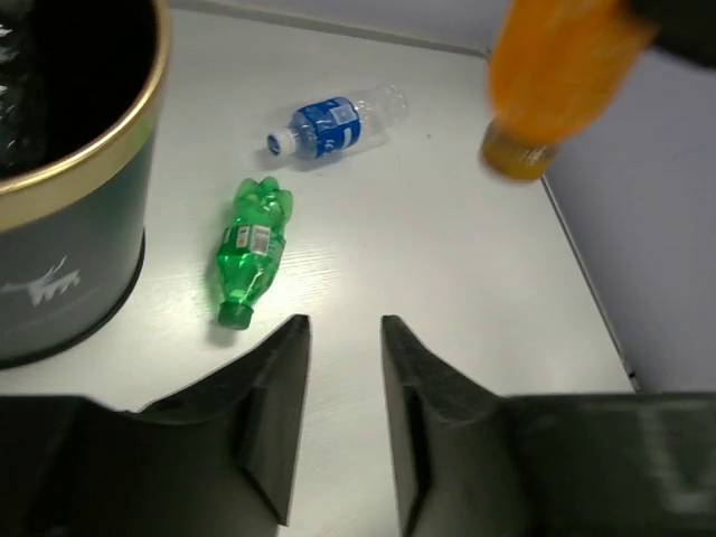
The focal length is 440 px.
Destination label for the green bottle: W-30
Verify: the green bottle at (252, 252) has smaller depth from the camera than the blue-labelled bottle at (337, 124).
yes

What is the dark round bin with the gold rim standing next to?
It is standing next to a green plastic bottle lying on its side.

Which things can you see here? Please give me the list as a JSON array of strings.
["green bottle", "clear bottle with a blue label", "dark round bin with a gold rim", "blurry orange object", "black gripper jaws", "pale tabletop"]

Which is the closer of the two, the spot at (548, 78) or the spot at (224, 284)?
the spot at (548, 78)

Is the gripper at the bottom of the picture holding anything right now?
No, there is nothing between its open black jaws.

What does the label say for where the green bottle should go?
W-30

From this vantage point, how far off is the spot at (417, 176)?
~648 millimeters

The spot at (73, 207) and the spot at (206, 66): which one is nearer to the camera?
the spot at (73, 207)

